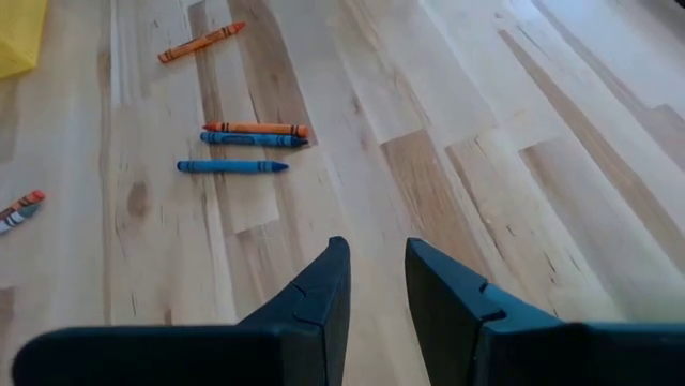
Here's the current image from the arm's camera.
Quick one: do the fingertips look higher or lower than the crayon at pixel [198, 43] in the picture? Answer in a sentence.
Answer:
In the picture, the fingertips appear lower than the crayon at pixel [198, 43].
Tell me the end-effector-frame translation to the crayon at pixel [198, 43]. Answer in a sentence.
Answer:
The fingertips will meet the crayon at pixel [198, 43] after a gripper-frame move of 0.16 metres left, 0.07 metres up and 0.28 metres forward.
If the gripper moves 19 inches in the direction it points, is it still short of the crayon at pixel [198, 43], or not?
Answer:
no
